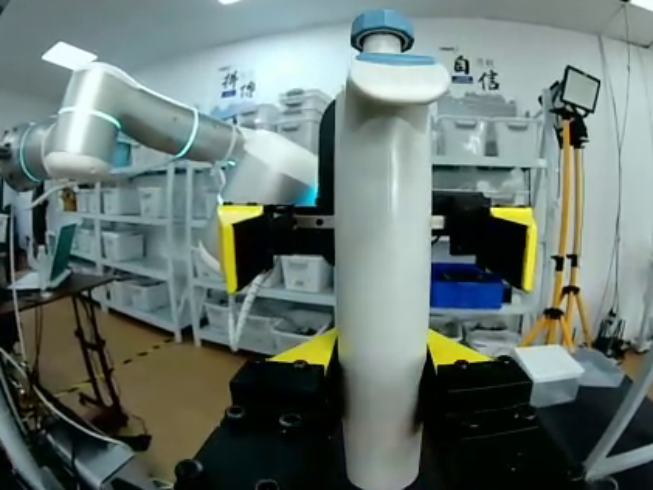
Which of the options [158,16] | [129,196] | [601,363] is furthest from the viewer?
[129,196]

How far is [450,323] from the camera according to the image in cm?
206.6

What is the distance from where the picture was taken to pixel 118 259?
8.547 feet

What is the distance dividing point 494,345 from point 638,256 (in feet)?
5.008

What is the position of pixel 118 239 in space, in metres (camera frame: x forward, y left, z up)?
(2.594, 1.943, 0.000)

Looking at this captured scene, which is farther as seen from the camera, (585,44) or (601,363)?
(585,44)

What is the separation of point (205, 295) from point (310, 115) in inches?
65.17

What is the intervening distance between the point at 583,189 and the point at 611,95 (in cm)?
88.3

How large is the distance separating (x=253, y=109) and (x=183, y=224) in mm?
1189

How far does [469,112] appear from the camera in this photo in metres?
2.028

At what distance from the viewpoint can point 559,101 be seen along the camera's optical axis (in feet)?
3.914

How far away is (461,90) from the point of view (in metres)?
2.037

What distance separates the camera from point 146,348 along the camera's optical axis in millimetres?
2177

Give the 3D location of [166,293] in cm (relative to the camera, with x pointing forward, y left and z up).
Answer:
(280.1, 151.4, -47.7)

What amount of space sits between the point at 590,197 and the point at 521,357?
6.907 ft

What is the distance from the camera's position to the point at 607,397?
1.215 feet

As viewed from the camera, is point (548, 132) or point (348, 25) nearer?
point (548, 132)

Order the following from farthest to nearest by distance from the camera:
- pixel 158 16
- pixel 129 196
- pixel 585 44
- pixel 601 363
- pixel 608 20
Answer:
pixel 129 196, pixel 158 16, pixel 585 44, pixel 608 20, pixel 601 363

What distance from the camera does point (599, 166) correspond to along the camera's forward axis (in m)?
1.749

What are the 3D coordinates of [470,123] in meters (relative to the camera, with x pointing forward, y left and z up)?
(1.602, -0.790, 0.677)

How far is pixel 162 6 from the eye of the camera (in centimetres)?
188.0

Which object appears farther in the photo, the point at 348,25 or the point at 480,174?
the point at 348,25

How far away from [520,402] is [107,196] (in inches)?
132.66
